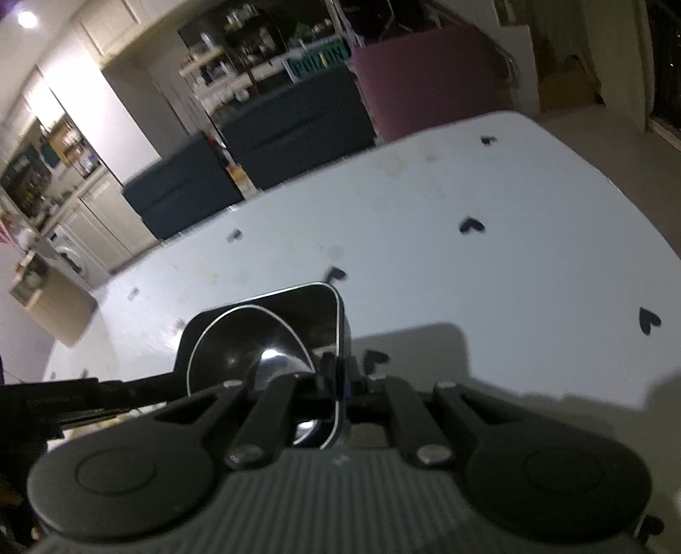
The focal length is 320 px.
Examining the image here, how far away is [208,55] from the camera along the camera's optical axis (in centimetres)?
138.0

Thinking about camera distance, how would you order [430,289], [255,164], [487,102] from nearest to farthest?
[430,289], [255,164], [487,102]

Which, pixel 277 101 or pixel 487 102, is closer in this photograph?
pixel 277 101

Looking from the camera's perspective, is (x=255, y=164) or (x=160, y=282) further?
(x=255, y=164)

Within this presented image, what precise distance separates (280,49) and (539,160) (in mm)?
1786

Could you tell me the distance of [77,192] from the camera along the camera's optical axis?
183.9cm

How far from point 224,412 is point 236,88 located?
203.7 cm

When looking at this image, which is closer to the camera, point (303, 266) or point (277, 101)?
point (303, 266)

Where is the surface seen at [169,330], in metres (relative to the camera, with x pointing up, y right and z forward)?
(-0.062, -0.279, 0.459)

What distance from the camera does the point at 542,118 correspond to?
63.06 inches

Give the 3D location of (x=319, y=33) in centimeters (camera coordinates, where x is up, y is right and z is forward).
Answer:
(145.6, -12.3, 134.6)

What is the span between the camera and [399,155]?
50.5cm

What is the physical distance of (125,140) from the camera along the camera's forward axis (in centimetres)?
160.5

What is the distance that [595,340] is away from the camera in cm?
22.3

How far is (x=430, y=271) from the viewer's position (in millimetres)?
342

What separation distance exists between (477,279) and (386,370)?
134 mm

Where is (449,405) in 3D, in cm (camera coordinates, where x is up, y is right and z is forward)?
(-3.0, 2.9, 7.8)

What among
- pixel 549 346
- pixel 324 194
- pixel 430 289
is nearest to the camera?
pixel 549 346

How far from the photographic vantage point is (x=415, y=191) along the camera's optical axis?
0.431 m

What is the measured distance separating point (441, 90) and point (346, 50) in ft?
1.848

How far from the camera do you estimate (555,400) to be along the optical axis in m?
0.213

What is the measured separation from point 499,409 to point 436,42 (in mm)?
1786

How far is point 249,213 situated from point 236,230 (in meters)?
0.043
